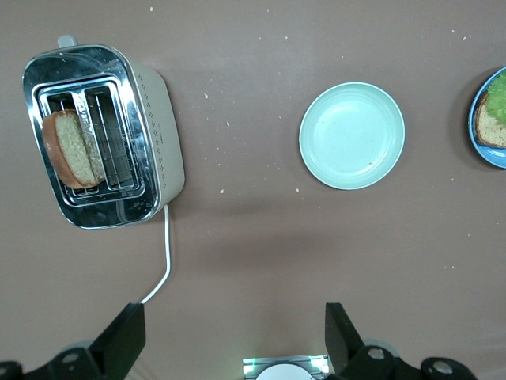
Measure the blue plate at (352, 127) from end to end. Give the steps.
Real size: about 19.7 cm
Edge pixels: (313, 174), (390, 97)
Size in pixels = sqrt((390 - 313)^2 + (174 - 97)^2) = 109 px
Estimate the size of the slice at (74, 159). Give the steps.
Real size: about 10.2 cm
Edge pixels: (59, 111), (84, 188)
Size in pixels = sqrt((84 - 59)^2 + (188 - 111)^2) = 81 px
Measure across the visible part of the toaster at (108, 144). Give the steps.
Real size: about 24.5 cm
Edge pixels: (83, 44), (128, 224)
Size in pixels = sqrt((128 - 83)^2 + (224 - 44)^2) = 186 px
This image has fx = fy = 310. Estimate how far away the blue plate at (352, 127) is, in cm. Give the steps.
Distance = focal length * real size / size in pixels = 310 * 19.7 / 109 = 56.0 cm
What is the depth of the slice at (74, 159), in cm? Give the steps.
Distance = focal length * real size / size in pixels = 310 * 10.2 / 81 = 39.0 cm
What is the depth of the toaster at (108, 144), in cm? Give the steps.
Distance = focal length * real size / size in pixels = 310 * 24.5 / 186 = 40.8 cm
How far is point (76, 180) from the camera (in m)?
0.389
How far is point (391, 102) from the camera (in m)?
0.559
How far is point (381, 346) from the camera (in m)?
0.692
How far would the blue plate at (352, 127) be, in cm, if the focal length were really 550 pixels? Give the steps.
Distance = focal length * real size / size in pixels = 550 * 19.7 / 109 = 99.4 cm
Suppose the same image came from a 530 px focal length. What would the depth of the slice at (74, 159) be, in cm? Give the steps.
Distance = focal length * real size / size in pixels = 530 * 10.2 / 81 = 66.7 cm
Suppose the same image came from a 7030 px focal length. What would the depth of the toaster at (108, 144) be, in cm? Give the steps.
Distance = focal length * real size / size in pixels = 7030 * 24.5 / 186 = 926.0 cm
